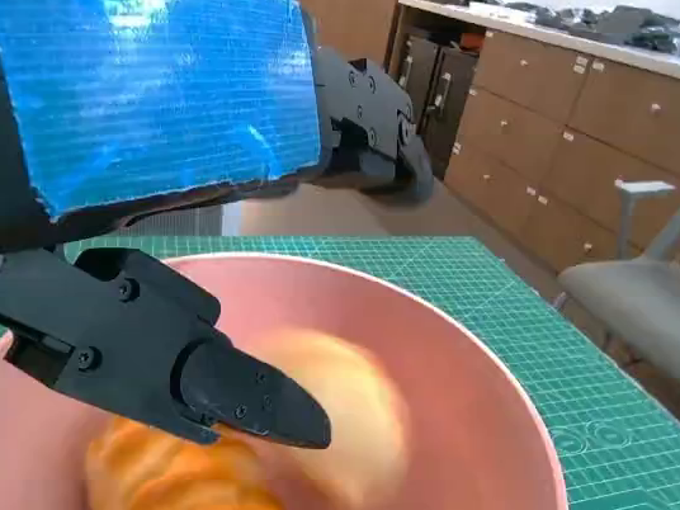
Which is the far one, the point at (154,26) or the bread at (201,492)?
It would be the bread at (201,492).
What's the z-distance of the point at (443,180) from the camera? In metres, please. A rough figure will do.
The camera is 2.53 metres from the point at (443,180).
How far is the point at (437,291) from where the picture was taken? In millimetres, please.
The depth is 435 millimetres.
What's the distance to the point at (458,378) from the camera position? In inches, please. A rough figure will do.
About 9 inches.
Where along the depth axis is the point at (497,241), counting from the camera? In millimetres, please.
2044 millimetres.
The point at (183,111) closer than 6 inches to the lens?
Yes
